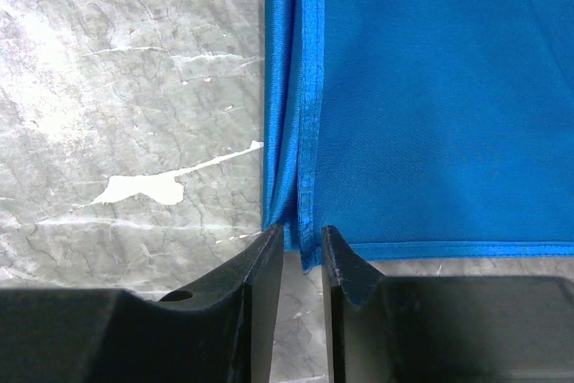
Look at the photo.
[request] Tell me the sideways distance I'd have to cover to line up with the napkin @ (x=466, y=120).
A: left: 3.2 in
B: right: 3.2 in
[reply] B
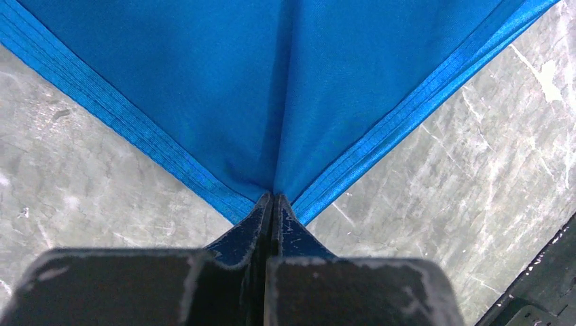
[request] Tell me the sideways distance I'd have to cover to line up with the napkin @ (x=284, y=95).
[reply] right: 0.2 in
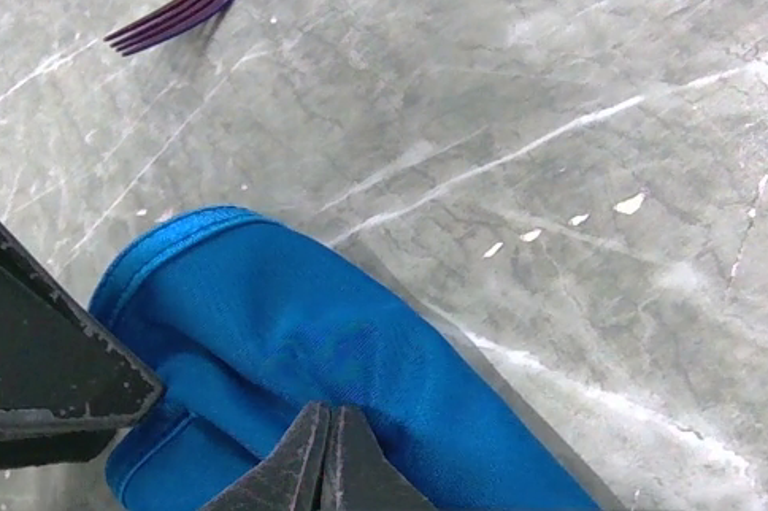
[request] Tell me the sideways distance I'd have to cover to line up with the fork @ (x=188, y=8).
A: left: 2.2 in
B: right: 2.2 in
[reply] A
